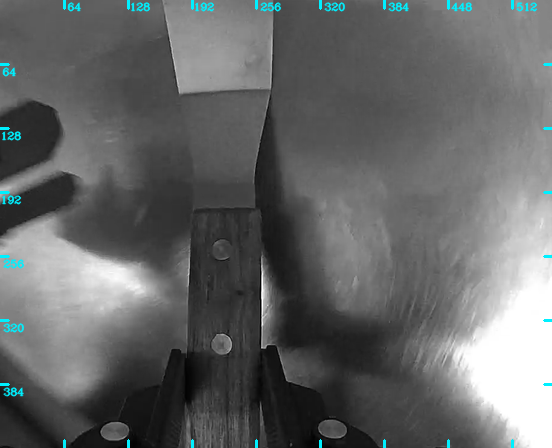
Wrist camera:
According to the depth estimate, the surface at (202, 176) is 6 inches from the camera.
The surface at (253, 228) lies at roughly 6 inches from the camera.
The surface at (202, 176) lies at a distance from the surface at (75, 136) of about 4 inches.
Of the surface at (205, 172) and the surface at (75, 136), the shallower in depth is the surface at (205, 172).
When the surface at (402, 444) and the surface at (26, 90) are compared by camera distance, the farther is the surface at (26, 90).
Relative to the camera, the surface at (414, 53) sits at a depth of 5 inches.
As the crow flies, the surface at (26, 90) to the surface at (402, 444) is 13 inches.
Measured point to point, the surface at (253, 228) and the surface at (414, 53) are 4 inches apart.
